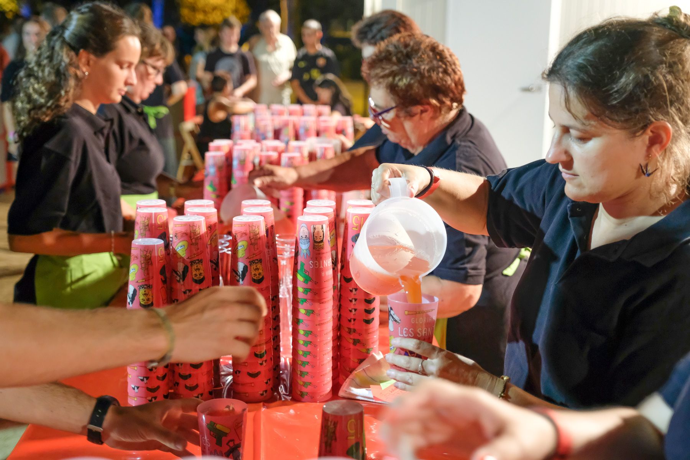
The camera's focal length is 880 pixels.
the plastic pitcher width, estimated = 0.16 m
